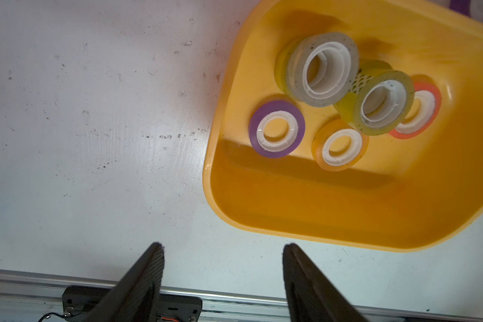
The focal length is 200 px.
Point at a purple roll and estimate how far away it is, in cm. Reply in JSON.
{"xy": [276, 109], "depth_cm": 17.7}
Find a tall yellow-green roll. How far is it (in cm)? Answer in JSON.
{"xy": [374, 107], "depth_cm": 16.3}
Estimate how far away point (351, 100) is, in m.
0.152
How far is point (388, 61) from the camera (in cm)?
17.0
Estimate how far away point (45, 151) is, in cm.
19.1
